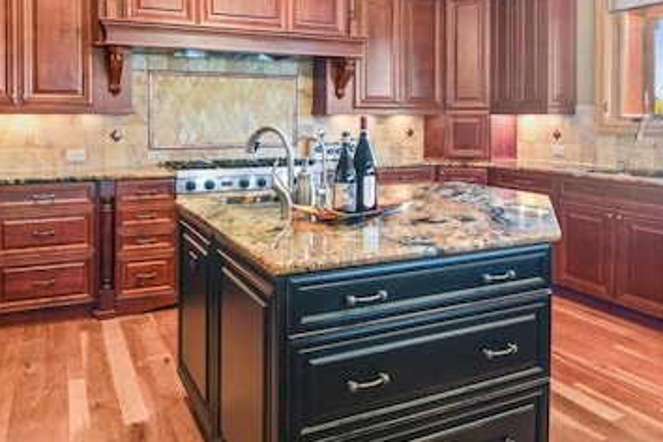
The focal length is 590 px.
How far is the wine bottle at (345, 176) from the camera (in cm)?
212.7
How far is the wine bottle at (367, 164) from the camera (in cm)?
211.5
